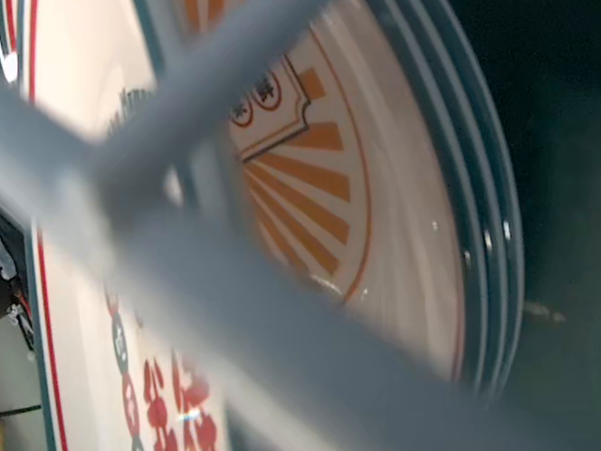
- What's the depth of the point at [567, 132] in this frame? Answer in a sentence.
- The point at [567, 132] sits about 135mm away.
- If you measured from the camera, would the point at [62, 334] or the point at [325, 215] be closer? Tell me briefly.
- Looks like the point at [325, 215].
- Give the depth of the point at [335, 392] relative to the camera. Answer in a sentence.
- I'd say 59mm.
- Estimate the camera's range to the point at [74, 440]. Tell me briefly.
- 201mm, roughly.
- distance from camera to the point at [565, 286]? Answer in a sentence.
- It's roughly 156mm from the lens.
- Depth of the point at [592, 397] from the viewer? Tell me briefly.
- Depth: 167mm.
- Tell me the distance between the point at [592, 397] and the point at [62, 334]. Tell me briefly.
- roughly 159mm
